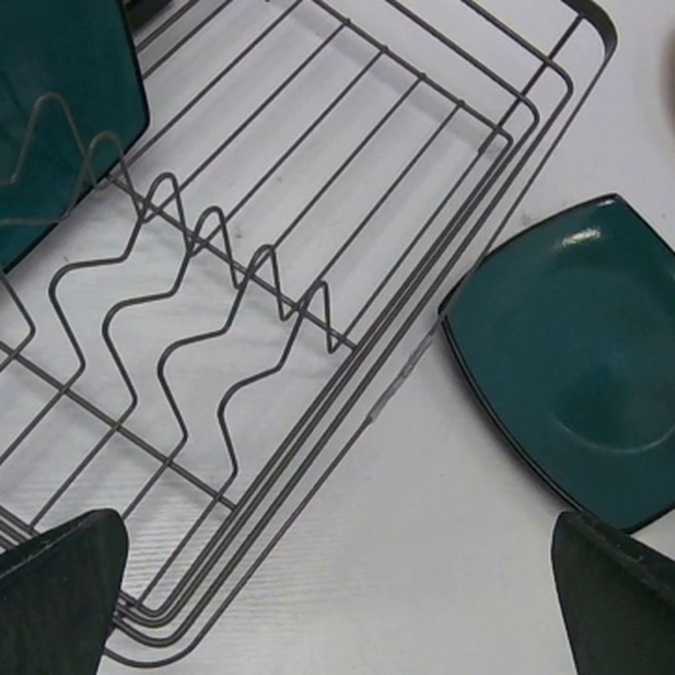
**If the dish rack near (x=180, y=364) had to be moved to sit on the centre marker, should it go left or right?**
right

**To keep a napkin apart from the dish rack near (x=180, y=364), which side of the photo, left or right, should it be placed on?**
right

